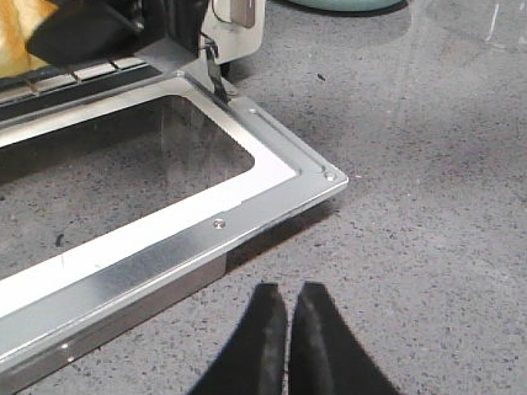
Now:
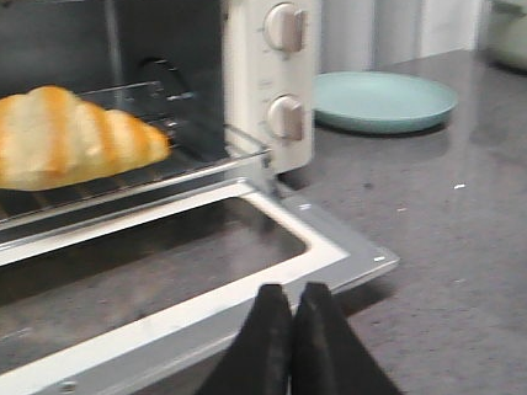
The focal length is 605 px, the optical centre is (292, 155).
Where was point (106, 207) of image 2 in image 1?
[17, 108]
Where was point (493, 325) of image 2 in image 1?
[438, 248]
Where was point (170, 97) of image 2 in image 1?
out of view
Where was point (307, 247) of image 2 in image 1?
[251, 163]
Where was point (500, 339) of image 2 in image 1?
[445, 264]
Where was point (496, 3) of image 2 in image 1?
out of view
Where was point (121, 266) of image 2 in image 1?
[40, 172]
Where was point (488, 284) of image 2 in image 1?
[437, 200]
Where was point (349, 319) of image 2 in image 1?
[290, 240]
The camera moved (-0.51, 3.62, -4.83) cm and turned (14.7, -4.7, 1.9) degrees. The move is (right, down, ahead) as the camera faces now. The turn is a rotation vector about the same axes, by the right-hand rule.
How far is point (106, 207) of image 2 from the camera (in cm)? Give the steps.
In image 1: (17, 108)
Lens distortion: small
Corrected for the turn = (17, 108) rotated by (-14.7, 4.7, -1.9) degrees = (73, 272)
Parallax in y = 272 - 207 = 65 px
Pixels from centre = 272 - 155 = 117 px
Depth = (focal length · move down - pixels from centre · move ahead) / parallax = (605 · 3.62 - 117 · (-4.83)) / 65 = (2190.1 - (-565.11)) / 65 = 2755.21 / 65 = 42.4 cm
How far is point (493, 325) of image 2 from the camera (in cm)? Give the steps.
In image 1: (438, 248)
Lens distortion: small
Corrected for the turn = (438, 248) rotated by (-14.7, 4.7, -1.9) degrees = (512, 416)
Parallax in y = 416 - 325 = 91 px
Pixels from centre = 416 - 155 = 261 px
Depth = (focal length · move down - pixels from centre · move ahead) / parallax = (605 · 3.62 - 261 · (-4.83)) / 91 = (2190.1 - (-1260.63)) / 91 = 3450.73 / 91 = 37.9 cm
